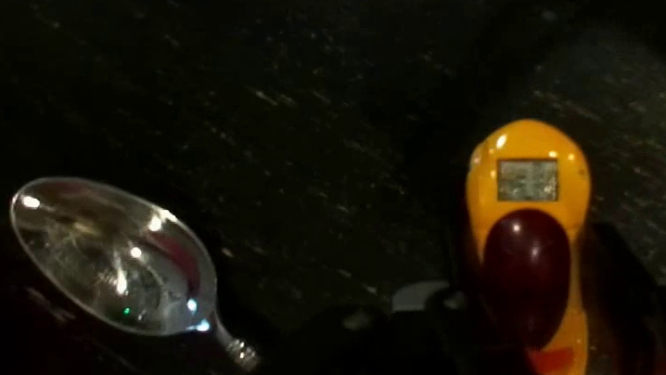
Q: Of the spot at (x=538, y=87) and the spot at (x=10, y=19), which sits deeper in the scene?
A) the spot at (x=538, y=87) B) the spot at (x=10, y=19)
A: B
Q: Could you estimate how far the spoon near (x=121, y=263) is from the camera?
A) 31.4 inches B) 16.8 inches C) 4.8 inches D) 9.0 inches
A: D
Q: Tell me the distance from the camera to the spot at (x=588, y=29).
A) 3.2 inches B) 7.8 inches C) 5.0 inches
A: B
